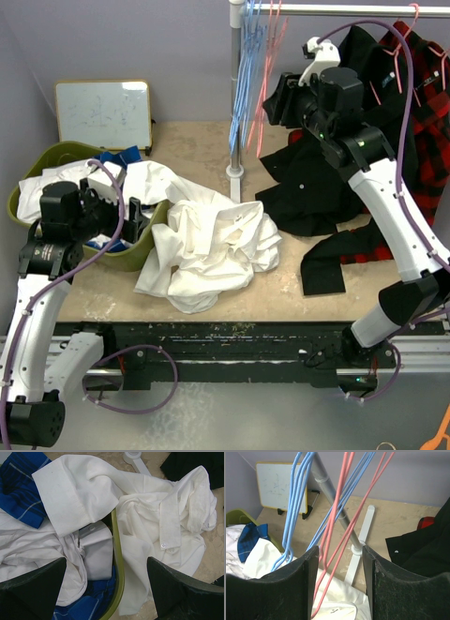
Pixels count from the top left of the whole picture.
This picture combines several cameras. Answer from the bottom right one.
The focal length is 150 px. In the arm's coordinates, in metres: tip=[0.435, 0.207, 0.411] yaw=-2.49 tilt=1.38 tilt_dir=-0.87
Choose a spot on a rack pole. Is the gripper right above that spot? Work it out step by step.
Rack pole: pixel (324, 481)
Spot straight below the gripper: (373, 589)
Error right in the image ≈ -0.032 m
Error up in the image ≈ 0.123 m
Image right, in the arm's axes = (cos(yaw), sin(yaw)) = (cos(-2.49), sin(-2.49)) = (-0.795, -0.606)
Image up, in the arm's axes = (-sin(yaw), cos(yaw)) = (0.606, -0.795)
Move = error right × image right + error up × image up = -0.032 × (-0.795, -0.606) + 0.123 × (0.606, -0.795) = (0.100, -0.078) m
Goal = tip + move = (0.435, 0.207) + (0.100, -0.078) = (0.535, 0.129) m
Distance to move = √(0.100² + (-0.078)²) = 0.127 m
Lined up (within 0.02 m)? 0.127 ≥ 0.02, so no
